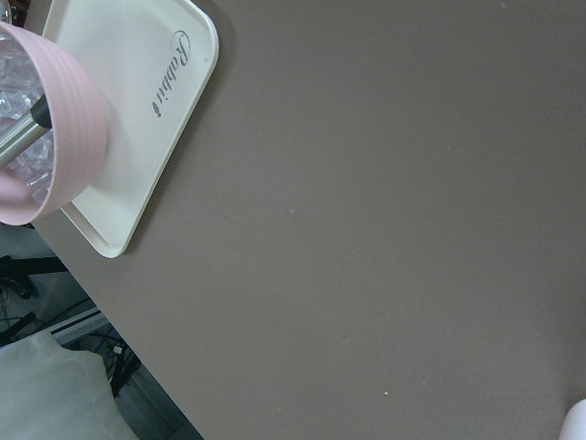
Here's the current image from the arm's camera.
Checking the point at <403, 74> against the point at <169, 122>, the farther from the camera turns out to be the point at <169, 122>.
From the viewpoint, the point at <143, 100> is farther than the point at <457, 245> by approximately 0.124 m.
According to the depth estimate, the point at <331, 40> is 0.358 m from the camera.
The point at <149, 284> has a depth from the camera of 0.531 m.
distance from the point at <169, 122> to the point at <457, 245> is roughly 0.294 m
